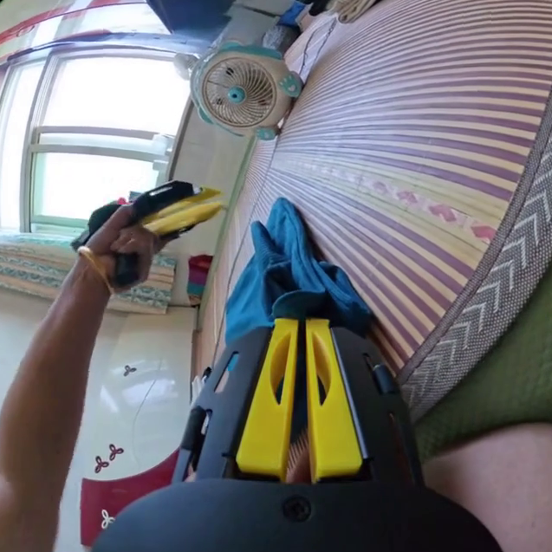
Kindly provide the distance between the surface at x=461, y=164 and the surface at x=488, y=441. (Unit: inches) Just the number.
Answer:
8.5
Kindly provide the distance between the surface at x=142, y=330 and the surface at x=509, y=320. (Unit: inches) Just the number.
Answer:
105.9
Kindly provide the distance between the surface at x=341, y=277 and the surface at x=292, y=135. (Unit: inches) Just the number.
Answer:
22.5
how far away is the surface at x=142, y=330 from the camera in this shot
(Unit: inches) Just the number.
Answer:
89.2
